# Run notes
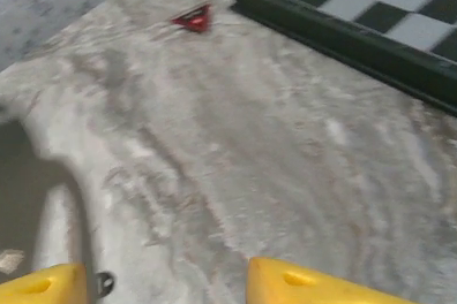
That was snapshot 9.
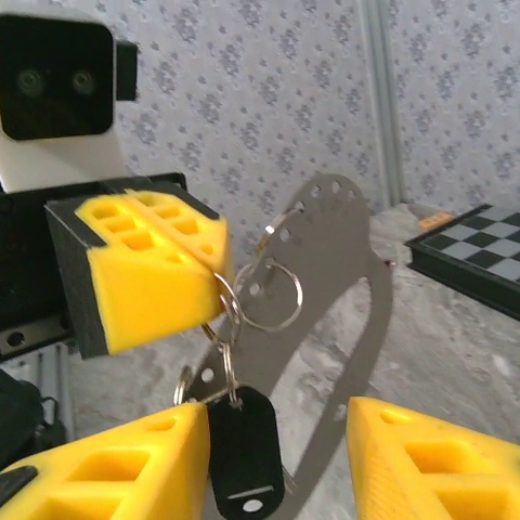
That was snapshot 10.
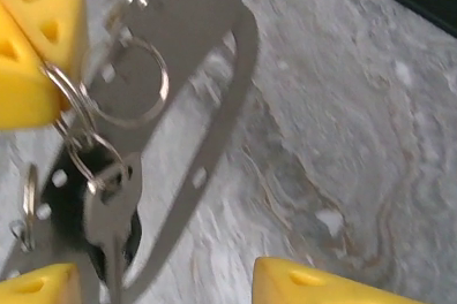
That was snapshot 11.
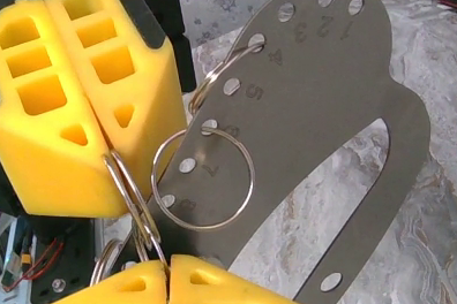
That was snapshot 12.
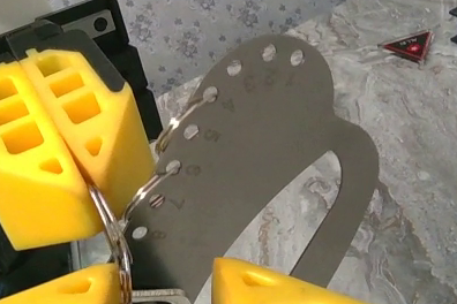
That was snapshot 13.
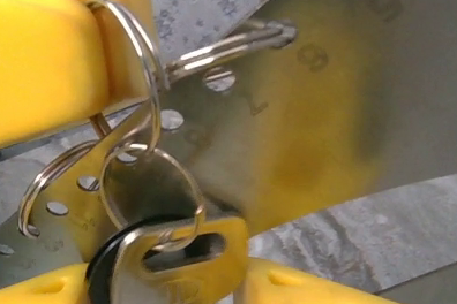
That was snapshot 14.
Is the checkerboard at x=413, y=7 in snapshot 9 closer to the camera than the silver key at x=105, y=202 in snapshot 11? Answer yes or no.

no

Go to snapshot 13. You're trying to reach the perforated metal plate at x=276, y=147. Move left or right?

right

